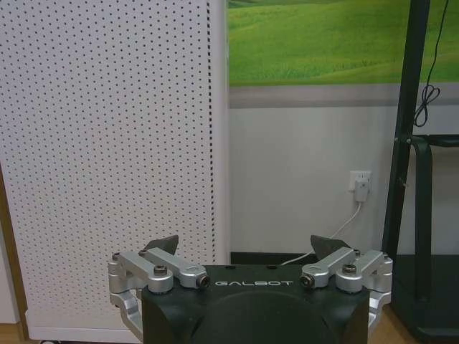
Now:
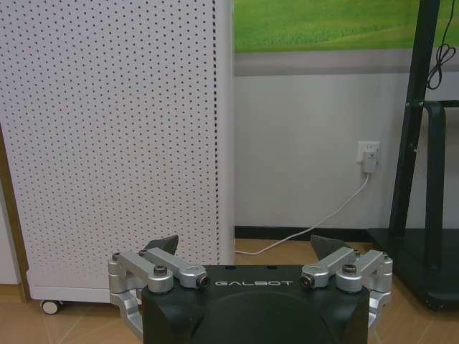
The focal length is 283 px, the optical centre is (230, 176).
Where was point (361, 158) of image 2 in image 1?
[353, 187]
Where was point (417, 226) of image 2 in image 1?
[407, 252]
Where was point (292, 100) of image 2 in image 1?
[285, 132]
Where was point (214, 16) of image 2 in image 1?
[209, 74]
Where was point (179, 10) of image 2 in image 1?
[176, 69]
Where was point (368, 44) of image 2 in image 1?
[359, 78]
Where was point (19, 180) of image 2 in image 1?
[20, 225]
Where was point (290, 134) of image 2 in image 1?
[284, 164]
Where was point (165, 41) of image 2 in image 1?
[163, 97]
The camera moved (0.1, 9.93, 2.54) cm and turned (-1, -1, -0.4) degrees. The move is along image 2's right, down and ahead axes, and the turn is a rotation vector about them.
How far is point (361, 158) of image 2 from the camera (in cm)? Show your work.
In image 1: (353, 187)
Lens distortion: small
Without the rotation = (353, 187) rotated by (1, 1, 0.4) degrees = (359, 183)
Disparity in y = 183 - 158 = 25 px
Pixels from centre = 183 - 176 = 7 px
Depth = (focal length * move down - pixels from centre * move ahead) / disparity = (283 * 9.93 - 7 * 2.54) / 25 = (2810.19 - 17.78) / 25 = 2792.41 / 25 = 111.7 cm
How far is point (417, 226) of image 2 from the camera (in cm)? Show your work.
In image 1: (407, 252)
Lens distortion: small
Without the rotation = (407, 252) rotated by (1, 1, 0.4) degrees = (413, 249)
Disparity in y = 249 - 226 = 23 px
Pixels from centre = 249 - 176 = 73 px
Depth = (focal length * move down - pixels from centre * move ahead) / disparity = (283 * 9.93 - 73 * 2.54) / 23 = (2810.19 - 185.42) / 23 = 2624.77 / 23 = 114.1 cm
